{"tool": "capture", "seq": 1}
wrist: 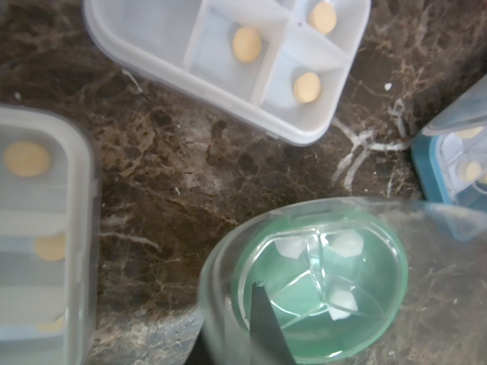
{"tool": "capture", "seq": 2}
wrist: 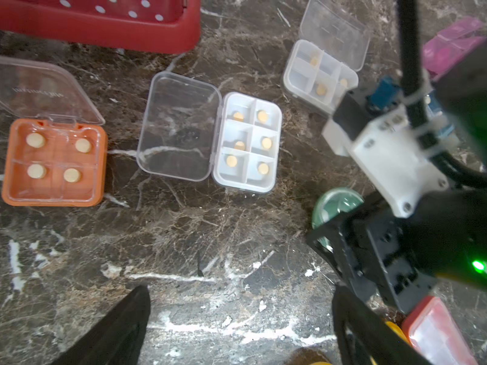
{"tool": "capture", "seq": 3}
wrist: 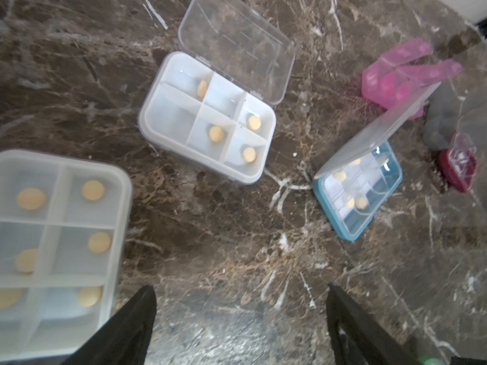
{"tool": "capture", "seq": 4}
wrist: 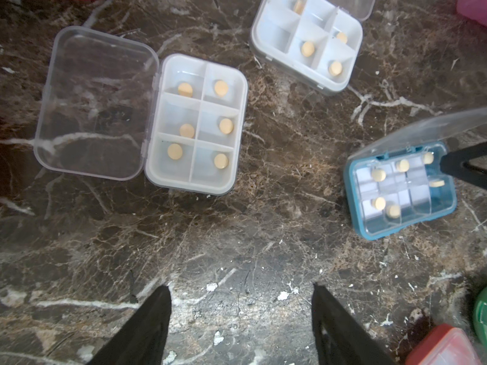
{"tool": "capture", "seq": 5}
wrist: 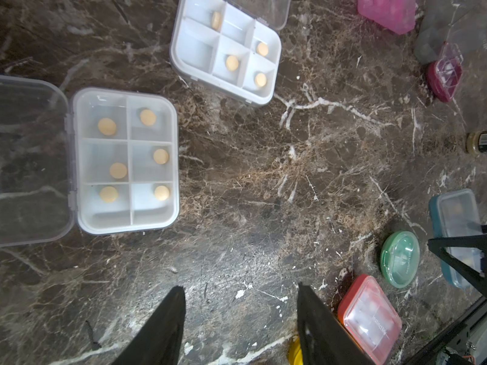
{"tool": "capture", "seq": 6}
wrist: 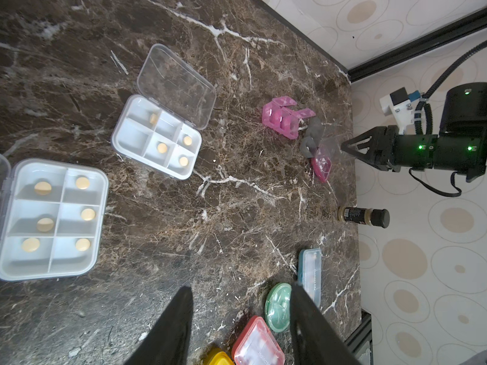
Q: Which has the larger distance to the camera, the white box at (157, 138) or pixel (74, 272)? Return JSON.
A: {"answer": "white box at (157, 138)"}
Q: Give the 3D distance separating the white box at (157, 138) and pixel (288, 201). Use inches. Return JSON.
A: {"answer_in": 10.9}
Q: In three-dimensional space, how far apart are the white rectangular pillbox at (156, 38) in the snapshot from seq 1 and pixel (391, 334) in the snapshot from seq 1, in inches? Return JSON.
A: {"answer_in": 8.1}
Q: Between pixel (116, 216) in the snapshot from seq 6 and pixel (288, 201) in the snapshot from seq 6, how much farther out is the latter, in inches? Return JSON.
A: {"answer_in": 7.7}
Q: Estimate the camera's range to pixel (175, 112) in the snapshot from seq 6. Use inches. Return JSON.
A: {"answer_in": 10.6}
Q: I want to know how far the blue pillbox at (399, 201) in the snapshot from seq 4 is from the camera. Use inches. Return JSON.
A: {"answer_in": 7.5}
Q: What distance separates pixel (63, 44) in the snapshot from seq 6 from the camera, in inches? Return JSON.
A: {"answer_in": 7.9}
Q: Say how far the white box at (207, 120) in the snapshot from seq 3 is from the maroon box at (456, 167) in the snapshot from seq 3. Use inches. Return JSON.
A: {"answer_in": 13.8}
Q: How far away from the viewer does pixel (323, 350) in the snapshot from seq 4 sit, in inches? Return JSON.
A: {"answer_in": 3.3}
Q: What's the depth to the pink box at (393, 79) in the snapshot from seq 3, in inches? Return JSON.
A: {"answer_in": 9.7}
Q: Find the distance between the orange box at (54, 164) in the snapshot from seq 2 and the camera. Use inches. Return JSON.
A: {"answer_in": 6.6}
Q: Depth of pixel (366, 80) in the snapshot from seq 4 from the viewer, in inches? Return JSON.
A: {"answer_in": 8.1}
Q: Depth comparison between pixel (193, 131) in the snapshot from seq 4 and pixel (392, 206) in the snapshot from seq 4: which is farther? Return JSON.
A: {"answer": "pixel (392, 206) in the snapshot from seq 4"}
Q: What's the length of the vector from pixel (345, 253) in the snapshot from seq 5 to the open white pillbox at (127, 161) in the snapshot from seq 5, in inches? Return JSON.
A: {"answer_in": 10.5}
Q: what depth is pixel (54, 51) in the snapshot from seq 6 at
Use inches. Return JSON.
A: {"answer_in": 7.7}
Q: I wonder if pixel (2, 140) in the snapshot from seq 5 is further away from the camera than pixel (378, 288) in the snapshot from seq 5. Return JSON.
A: {"answer": false}
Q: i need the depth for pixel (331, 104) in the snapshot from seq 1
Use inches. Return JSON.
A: {"answer_in": 3.4}
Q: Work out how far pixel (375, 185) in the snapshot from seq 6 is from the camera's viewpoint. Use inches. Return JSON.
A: {"answer_in": 25.3}
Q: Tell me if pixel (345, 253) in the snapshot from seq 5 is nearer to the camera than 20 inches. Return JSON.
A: {"answer": true}
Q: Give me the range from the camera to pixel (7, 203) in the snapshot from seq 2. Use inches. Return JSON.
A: {"answer_in": 6.6}
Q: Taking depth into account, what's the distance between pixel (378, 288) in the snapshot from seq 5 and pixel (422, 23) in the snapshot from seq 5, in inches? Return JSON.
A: {"answer_in": 14.3}
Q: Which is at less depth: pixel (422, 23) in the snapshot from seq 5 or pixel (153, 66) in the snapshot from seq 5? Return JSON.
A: {"answer": "pixel (153, 66) in the snapshot from seq 5"}
